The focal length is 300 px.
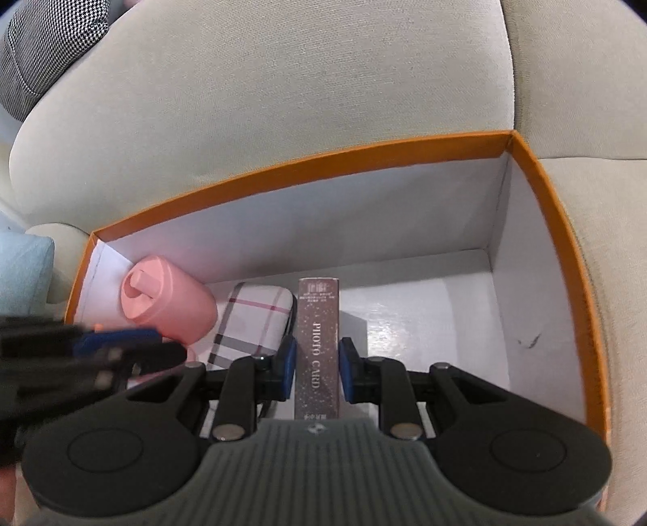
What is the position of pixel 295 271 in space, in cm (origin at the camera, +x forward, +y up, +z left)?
(26.4, 0.6, 2.7)

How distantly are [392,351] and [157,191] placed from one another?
0.34 m

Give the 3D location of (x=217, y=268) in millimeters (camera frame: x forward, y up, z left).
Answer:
(256, 8, 97)

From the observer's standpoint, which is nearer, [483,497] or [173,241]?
[483,497]

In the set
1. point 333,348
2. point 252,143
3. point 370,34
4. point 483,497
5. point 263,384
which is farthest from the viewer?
point 252,143

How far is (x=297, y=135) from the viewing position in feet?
0.90

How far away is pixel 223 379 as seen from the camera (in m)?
0.08

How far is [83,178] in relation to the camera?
1.109 ft

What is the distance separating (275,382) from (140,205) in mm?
403

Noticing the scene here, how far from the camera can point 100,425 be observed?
0.162 feet

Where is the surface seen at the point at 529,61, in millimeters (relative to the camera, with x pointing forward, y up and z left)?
(178, 206, -192)

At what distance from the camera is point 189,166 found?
0.31 m

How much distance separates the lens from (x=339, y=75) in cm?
22.7

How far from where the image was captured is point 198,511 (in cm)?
3.5

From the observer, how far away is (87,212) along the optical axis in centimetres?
40.2

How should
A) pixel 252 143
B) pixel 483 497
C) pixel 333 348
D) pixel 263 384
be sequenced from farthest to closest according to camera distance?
pixel 252 143
pixel 333 348
pixel 263 384
pixel 483 497

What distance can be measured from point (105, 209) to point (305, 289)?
17.56 inches

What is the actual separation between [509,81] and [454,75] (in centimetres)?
5.8

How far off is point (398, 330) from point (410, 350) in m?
0.02

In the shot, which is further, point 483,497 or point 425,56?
point 425,56

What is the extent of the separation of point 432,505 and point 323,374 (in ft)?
0.31

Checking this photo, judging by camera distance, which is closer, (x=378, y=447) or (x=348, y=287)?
(x=378, y=447)

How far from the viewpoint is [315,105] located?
0.822 ft
